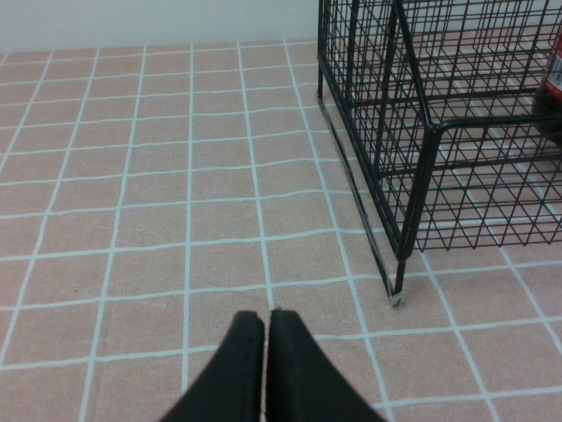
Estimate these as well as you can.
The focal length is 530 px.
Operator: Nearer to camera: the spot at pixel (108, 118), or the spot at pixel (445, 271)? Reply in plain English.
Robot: Between the spot at pixel (108, 118) and the spot at pixel (445, 271), the one that comes first in depth is the spot at pixel (445, 271).
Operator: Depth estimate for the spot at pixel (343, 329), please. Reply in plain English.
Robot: The camera's distance to the spot at pixel (343, 329) comes out to 32.3 centimeters.
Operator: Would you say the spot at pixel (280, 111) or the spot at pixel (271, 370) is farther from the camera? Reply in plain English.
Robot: Comparing the spot at pixel (271, 370) and the spot at pixel (280, 111), the more distant object is the spot at pixel (280, 111).
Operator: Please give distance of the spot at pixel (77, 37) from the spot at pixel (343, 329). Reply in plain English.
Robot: As the crow flies, the spot at pixel (77, 37) to the spot at pixel (343, 329) is 46.3 centimeters.
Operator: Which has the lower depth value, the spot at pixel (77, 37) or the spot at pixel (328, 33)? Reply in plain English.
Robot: Of the spot at pixel (77, 37) and the spot at pixel (328, 33), the shallower in depth is the spot at pixel (328, 33).
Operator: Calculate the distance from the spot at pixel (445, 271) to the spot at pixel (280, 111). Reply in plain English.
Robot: A straight line from the spot at pixel (445, 271) to the spot at pixel (280, 111) would be 23.2 centimeters long.
